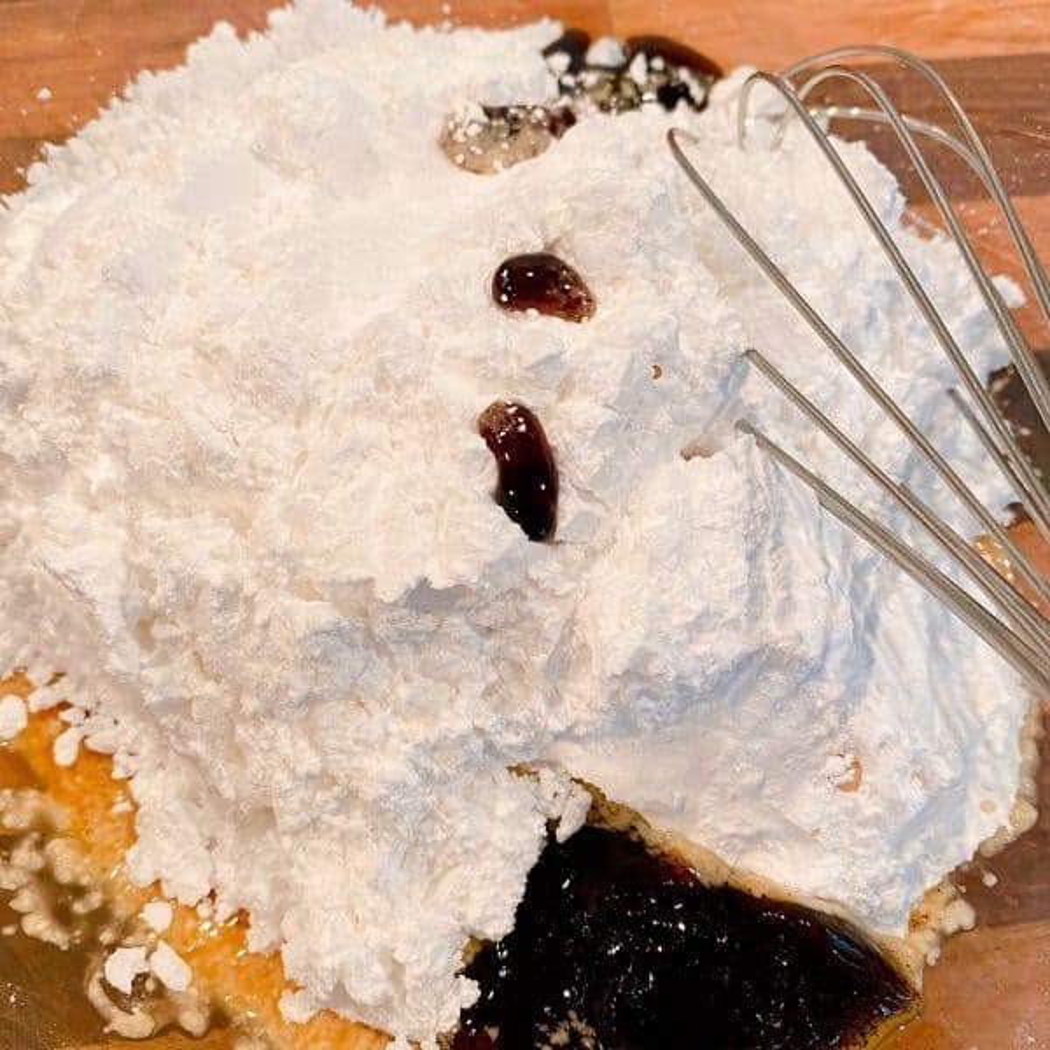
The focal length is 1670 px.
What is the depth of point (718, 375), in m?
0.278
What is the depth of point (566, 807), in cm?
28.3
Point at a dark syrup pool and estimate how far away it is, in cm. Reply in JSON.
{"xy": [669, 963], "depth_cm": 28.0}
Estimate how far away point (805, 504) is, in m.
0.281
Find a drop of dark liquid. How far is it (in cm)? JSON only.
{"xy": [522, 468], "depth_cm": 26.5}
